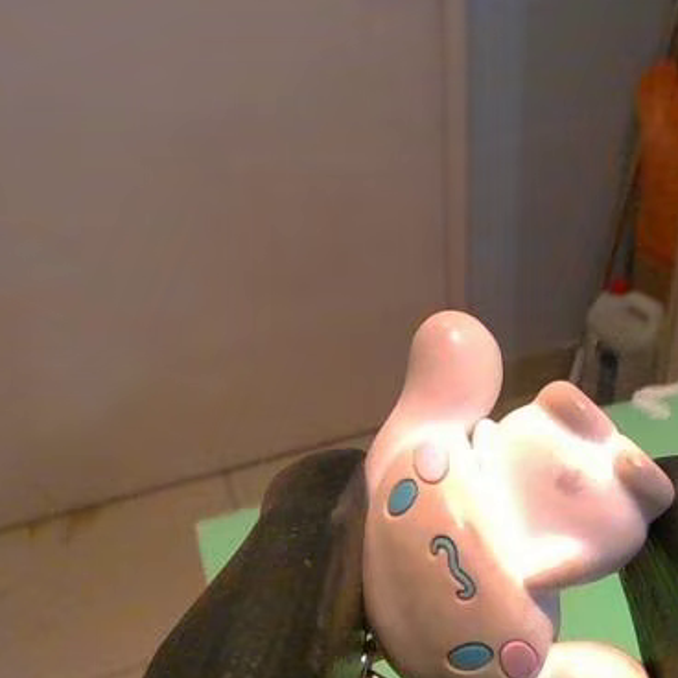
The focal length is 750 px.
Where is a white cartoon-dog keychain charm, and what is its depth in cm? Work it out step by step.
Position in the image: (500, 559)
Opposite edges: (366, 524), (642, 544)
Size in pixels = sqrt((642 - 366)^2 + (544 - 524)^2) = 277 px
Physical size: about 2.9 cm
Depth = focal length * physical size / size in pixels = 750 * 2.9 / 277 = 7.9 cm
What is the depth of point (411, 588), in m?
0.07
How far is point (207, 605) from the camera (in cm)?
6.5
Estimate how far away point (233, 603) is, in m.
0.06
